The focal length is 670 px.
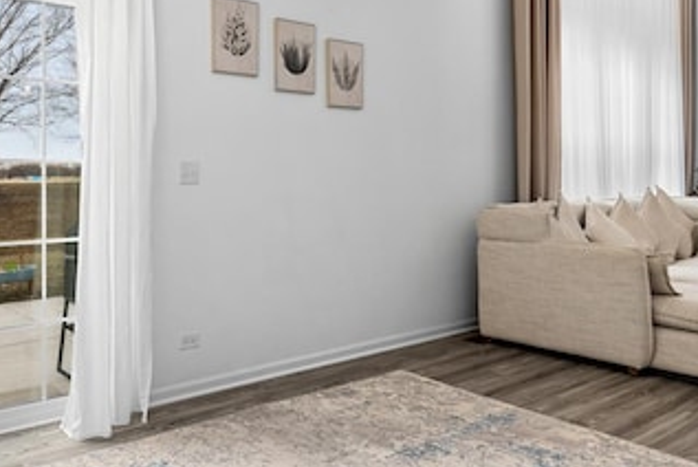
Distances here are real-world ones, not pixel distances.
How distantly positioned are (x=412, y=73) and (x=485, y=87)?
87cm

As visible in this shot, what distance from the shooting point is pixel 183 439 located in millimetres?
3007

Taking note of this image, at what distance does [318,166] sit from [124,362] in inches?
67.2

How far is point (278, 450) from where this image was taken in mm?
2969

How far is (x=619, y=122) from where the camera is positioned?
270 inches

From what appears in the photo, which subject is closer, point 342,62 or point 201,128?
point 201,128

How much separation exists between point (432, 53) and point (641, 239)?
2091 mm

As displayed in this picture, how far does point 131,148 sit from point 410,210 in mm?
2313

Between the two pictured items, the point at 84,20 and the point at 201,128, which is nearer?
the point at 84,20

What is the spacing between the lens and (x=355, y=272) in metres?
4.46

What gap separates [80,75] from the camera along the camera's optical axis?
2842 millimetres

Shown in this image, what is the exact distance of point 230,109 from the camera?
11.9 feet

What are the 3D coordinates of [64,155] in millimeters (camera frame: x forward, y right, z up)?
(3045, -1365, 370)

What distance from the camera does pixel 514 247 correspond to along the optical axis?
4.84m

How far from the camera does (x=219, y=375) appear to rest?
12.1 feet

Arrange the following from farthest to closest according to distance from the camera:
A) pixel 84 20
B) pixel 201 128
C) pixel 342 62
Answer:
pixel 342 62 → pixel 201 128 → pixel 84 20

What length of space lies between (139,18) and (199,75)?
51 cm

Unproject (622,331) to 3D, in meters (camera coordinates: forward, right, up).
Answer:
(4.35, 1.50, -0.53)

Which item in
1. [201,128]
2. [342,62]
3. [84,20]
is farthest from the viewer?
[342,62]

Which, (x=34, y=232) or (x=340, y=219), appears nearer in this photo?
(x=34, y=232)

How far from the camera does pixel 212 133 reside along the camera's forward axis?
355cm

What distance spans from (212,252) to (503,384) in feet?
5.82

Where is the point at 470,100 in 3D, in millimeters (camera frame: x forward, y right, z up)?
(5268, 872, 1013)
